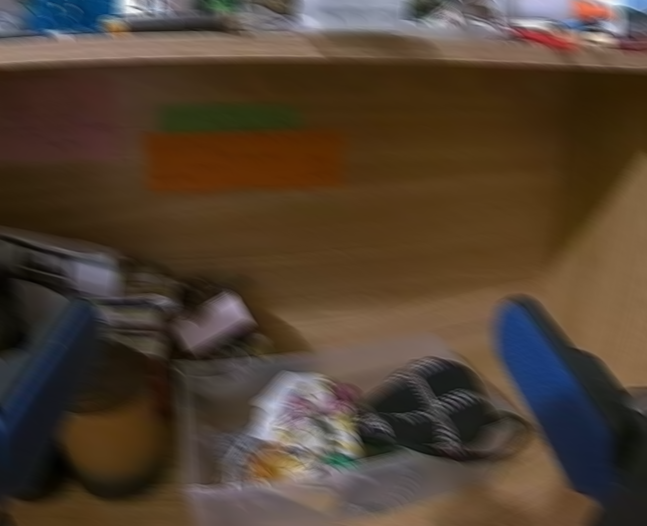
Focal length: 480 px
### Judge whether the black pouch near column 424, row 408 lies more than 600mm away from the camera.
no

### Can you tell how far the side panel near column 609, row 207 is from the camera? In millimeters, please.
500mm

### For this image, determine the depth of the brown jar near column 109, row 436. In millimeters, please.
308mm

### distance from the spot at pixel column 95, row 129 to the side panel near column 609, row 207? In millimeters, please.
583mm

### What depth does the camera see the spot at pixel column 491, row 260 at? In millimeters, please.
600mm

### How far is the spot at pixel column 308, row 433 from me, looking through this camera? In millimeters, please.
332mm

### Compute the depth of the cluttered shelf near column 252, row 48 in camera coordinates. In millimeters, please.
242mm

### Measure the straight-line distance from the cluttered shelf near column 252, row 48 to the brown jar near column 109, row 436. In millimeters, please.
283mm

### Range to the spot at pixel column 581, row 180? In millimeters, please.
542mm

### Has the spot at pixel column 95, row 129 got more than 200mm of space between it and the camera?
yes

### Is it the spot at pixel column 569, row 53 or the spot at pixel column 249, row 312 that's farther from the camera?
the spot at pixel column 249, row 312

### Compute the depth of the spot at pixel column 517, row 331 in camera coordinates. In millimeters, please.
105mm

